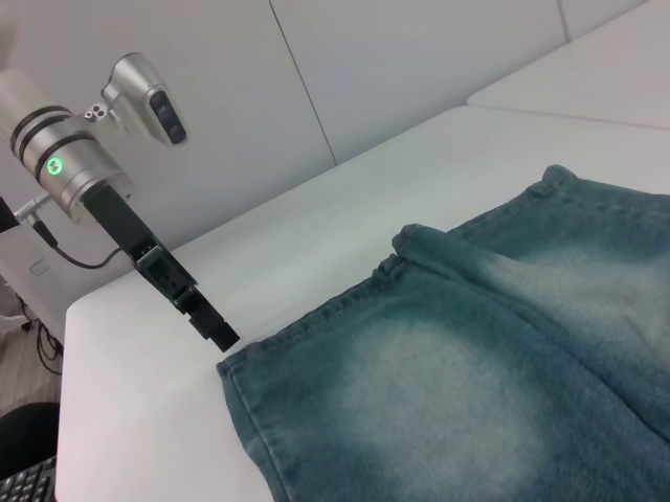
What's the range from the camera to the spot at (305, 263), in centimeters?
63.6
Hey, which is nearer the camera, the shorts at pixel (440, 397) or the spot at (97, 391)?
shorts at pixel (440, 397)
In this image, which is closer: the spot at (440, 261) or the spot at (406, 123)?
spot at (440, 261)
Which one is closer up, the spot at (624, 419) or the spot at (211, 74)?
spot at (624, 419)
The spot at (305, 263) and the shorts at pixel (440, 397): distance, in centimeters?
28.1
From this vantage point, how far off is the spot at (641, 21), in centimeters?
91.6
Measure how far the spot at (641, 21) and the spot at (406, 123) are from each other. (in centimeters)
36.5
